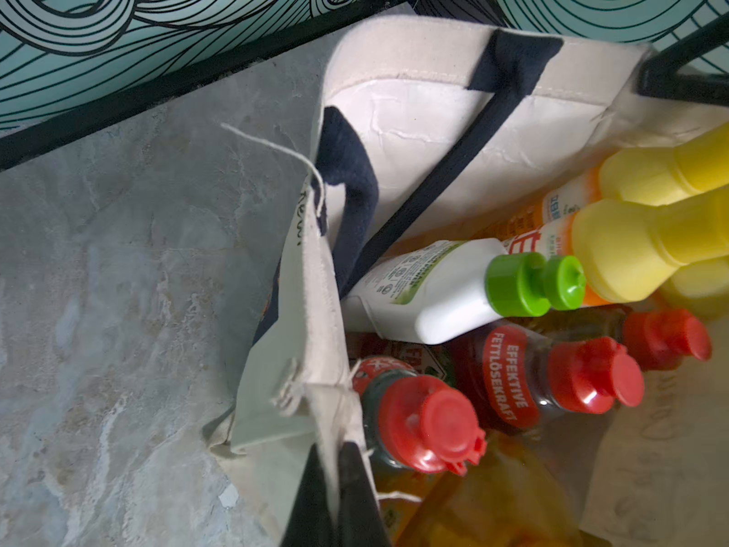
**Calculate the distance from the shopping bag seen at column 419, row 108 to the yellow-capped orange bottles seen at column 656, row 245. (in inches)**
5.4 inches.

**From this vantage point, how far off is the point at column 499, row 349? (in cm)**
18.2 centimeters.

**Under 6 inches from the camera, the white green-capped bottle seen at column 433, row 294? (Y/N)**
N.

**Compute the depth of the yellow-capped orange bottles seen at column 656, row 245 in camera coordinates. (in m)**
0.171 meters.

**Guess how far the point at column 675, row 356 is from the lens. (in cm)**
18.8 centimeters.

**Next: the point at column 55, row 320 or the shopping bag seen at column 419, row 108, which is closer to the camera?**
The shopping bag seen at column 419, row 108.

